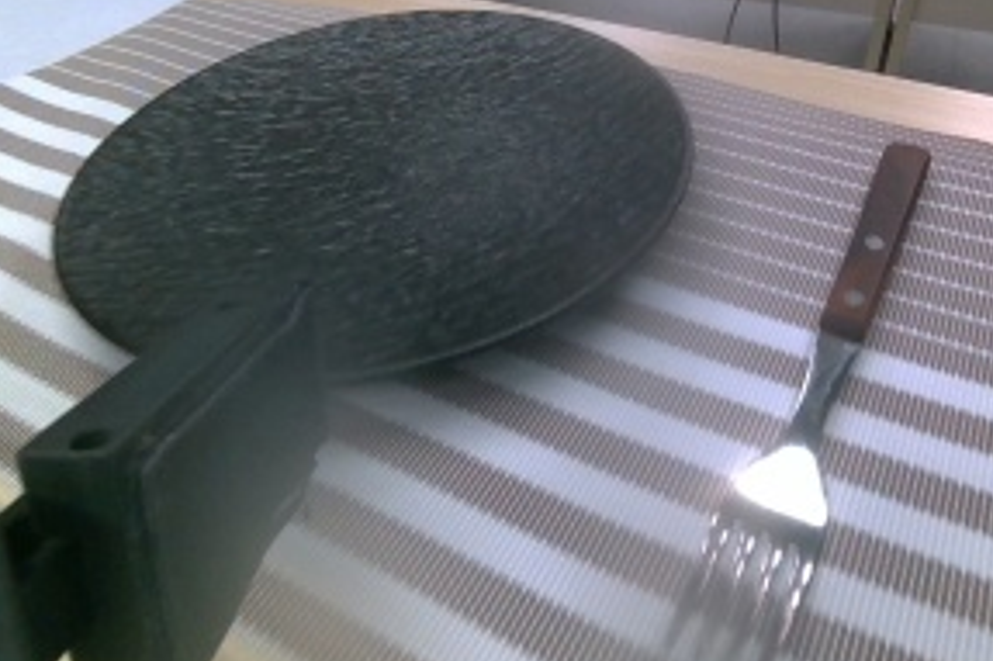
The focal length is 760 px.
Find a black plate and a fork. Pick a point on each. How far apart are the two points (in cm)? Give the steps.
Black plate: at (427, 160), depth ≈ 27.4 cm
Fork: at (749, 579), depth ≈ 16.2 cm
Offset across the image ≈ 14.1 cm
Depth offset = 27.4 − 16.2 = 11.2 cm
Distance = √(offset across the image² + depth offset²) = √(14.1² + 11.2²) = 18.0 cm
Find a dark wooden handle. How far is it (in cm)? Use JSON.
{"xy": [856, 295], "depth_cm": 21.7}
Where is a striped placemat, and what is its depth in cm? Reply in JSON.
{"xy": [489, 548], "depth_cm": 16.9}
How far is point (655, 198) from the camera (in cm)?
22.9
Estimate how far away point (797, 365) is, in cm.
20.6
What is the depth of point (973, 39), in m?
1.292
